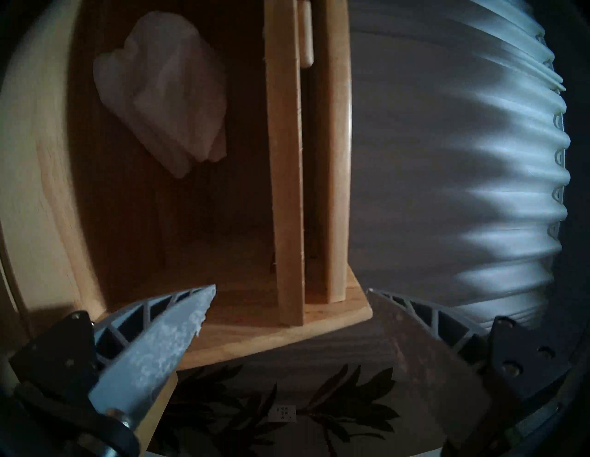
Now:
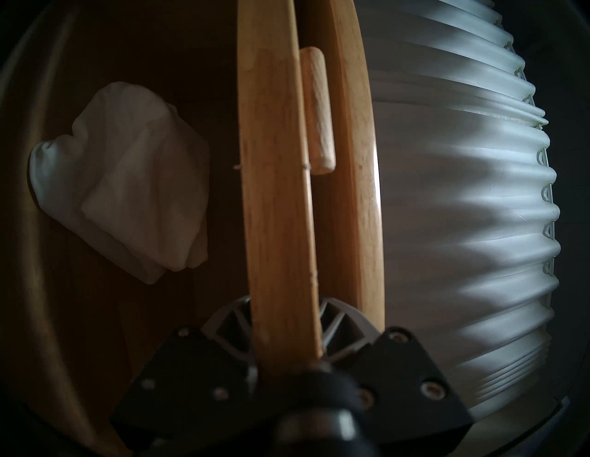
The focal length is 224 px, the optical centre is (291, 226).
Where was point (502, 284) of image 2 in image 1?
[503, 236]
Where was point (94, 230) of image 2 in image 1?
[141, 121]
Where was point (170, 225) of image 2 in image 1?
[198, 122]
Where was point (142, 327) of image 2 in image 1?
[172, 215]
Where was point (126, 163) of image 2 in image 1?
[166, 69]
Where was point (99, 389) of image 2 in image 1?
[137, 253]
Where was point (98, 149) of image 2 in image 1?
[144, 59]
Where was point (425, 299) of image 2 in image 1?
[424, 239]
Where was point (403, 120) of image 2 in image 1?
[421, 58]
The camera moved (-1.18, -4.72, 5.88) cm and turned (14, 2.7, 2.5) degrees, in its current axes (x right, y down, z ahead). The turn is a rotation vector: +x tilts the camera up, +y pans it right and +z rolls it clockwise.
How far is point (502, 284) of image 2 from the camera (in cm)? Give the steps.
In image 1: (503, 236)
Lens distortion: too large to triangulate
Estimated depth ≈ 106.1 cm
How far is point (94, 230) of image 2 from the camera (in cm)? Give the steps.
In image 1: (141, 121)
Lens distortion: too large to triangulate
Estimated depth ≈ 14.4 cm
